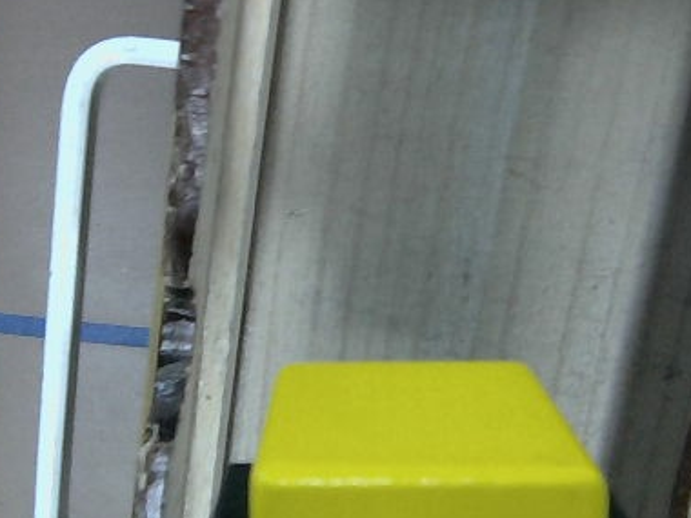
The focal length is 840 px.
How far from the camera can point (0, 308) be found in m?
0.399

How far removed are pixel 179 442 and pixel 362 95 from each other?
11.6 cm

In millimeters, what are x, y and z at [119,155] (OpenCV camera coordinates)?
(-104, -48, 385)

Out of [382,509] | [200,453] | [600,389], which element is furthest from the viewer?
[600,389]

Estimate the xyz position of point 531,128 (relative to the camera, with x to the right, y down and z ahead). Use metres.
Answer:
(0.058, -0.041, 0.263)

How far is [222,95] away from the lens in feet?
0.668

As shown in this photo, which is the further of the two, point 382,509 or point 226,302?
point 226,302

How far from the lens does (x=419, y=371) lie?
6.06 inches

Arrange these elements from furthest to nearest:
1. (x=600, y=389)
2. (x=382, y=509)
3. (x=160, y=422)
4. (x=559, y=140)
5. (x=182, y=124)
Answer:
(x=600, y=389), (x=559, y=140), (x=160, y=422), (x=182, y=124), (x=382, y=509)

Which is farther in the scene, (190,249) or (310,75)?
(310,75)

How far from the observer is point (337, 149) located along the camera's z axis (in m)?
0.262

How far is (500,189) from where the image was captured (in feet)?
0.878

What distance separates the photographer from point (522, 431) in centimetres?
13.1

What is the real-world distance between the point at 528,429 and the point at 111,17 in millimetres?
302

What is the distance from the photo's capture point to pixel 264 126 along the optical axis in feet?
0.834

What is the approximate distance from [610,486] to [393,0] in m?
0.179

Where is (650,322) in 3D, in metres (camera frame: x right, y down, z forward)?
(0.100, 0.021, 0.280)

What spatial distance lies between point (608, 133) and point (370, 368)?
0.477 feet

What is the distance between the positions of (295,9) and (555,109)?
0.086 metres

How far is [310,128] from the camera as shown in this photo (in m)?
0.260

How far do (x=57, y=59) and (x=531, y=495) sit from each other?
0.321 metres

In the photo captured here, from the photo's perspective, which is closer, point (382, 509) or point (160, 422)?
point (382, 509)

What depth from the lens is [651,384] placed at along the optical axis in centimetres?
28.6
